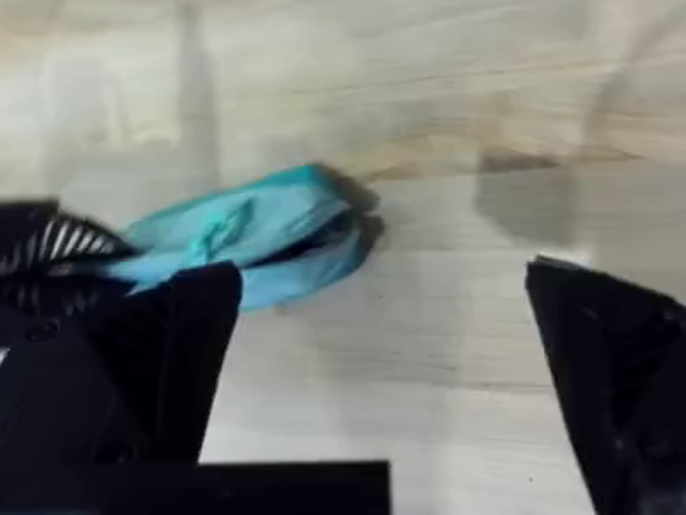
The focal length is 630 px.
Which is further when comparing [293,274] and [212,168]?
[212,168]

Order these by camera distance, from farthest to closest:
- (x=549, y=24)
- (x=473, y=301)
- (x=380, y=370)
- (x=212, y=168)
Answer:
1. (x=212, y=168)
2. (x=380, y=370)
3. (x=473, y=301)
4. (x=549, y=24)

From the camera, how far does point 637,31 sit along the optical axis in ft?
1.006

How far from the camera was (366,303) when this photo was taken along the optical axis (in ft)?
1.378

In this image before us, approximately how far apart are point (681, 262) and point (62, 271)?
1.129ft

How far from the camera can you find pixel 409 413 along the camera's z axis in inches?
16.61

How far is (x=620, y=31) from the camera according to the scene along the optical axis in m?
0.310

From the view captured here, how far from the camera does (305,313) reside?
44.7cm

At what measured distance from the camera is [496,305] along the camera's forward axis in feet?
1.232

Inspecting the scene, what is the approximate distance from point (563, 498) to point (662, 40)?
270mm

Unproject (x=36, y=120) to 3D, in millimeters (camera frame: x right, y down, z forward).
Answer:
(-259, -117, 542)

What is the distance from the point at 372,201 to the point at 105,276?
0.168 metres

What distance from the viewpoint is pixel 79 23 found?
493 mm

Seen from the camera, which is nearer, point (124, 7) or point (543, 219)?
point (543, 219)

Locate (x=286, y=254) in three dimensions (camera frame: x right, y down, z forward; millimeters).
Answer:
(-33, -2, 369)

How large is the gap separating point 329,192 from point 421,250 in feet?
0.225

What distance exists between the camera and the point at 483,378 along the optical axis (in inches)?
15.34
